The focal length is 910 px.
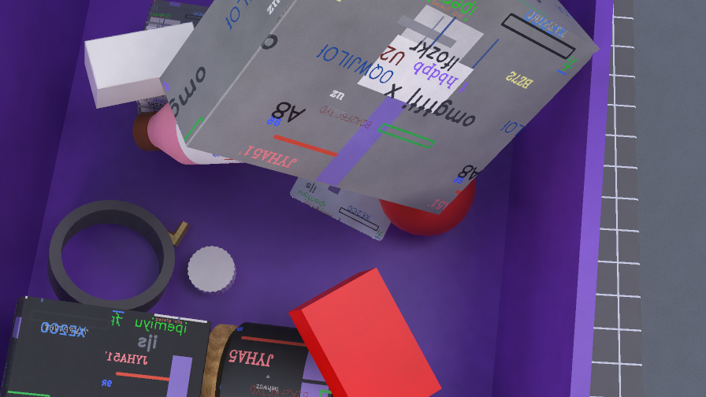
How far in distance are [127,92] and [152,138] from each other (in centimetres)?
4.6

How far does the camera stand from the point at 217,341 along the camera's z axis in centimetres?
62.3

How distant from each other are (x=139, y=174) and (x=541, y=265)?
13.36 inches

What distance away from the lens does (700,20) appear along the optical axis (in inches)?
62.19

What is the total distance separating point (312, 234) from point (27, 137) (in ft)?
0.77

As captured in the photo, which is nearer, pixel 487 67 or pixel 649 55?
pixel 487 67

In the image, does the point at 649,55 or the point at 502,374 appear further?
the point at 649,55

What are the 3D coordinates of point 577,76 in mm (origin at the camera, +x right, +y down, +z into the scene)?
(147, -80, 597)

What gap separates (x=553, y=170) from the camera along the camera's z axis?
62.8 cm

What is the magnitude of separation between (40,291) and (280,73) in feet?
1.17

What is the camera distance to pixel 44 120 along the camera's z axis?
0.71 metres

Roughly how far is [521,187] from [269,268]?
0.21 meters

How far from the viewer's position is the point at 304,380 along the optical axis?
0.60 meters

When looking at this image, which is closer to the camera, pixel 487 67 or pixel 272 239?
pixel 487 67

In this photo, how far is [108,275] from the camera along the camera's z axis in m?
0.73

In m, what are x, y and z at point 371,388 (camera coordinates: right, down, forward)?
(0.011, 0.114, 0.548)

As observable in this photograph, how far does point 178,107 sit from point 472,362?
1.160 feet

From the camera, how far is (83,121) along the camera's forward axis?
763 millimetres

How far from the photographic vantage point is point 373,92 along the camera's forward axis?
0.52 m

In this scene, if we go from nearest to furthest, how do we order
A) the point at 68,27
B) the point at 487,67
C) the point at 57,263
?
1. the point at 487,67
2. the point at 57,263
3. the point at 68,27

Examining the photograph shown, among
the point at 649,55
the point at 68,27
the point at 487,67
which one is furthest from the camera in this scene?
the point at 649,55

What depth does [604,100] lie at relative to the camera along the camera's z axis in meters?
0.56

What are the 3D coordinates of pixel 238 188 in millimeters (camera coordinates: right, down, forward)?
(-95, -8, 758)
